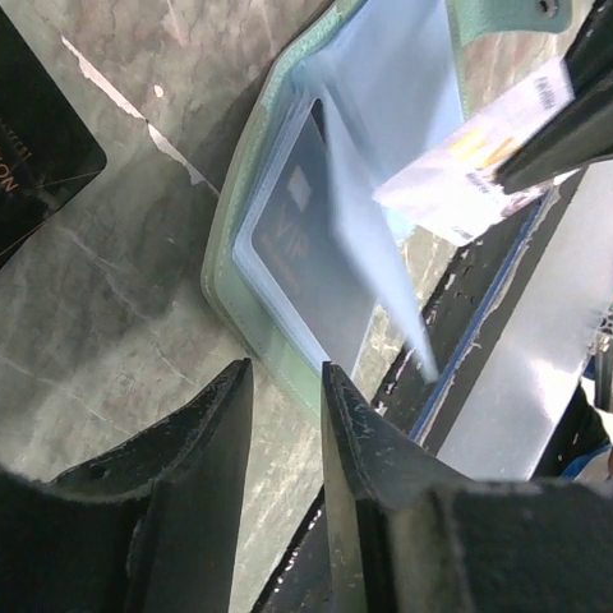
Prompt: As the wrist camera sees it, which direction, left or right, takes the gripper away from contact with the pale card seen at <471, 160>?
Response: left

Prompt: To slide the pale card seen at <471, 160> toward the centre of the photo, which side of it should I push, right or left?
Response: right

